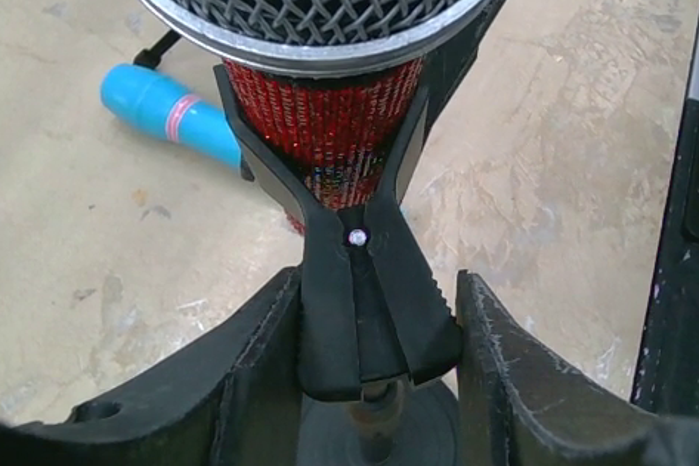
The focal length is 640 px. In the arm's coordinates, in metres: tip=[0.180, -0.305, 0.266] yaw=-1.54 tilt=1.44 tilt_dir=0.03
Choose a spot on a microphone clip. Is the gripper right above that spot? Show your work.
Microphone clip: pixel (379, 293)
Spot straight below the gripper: (382, 285)
Offset right in the image ≈ 0.001 m
Offset up in the image ≈ -0.010 m
Image right, in the arm's axes = (cos(yaw), sin(yaw)) = (cos(-1.54), sin(-1.54)) = (0.031, -1.000)
Image up, in the arm's axes = (-sin(yaw), cos(yaw)) = (1.000, 0.031)
Move = offset right × image right + offset up × image up = 0.001 × (0.031, -1.000) + (-0.010) × (1.000, 0.031) = (-0.010, -0.001) m
New position = tip + move = (0.180, -0.305) + (-0.010, -0.001) = (0.170, -0.306) m
Distance to move = √((-0.010)² + (-0.001)²) = 0.010 m
Lined up (within 0.02 m)? 0.010 < 0.02, so yes
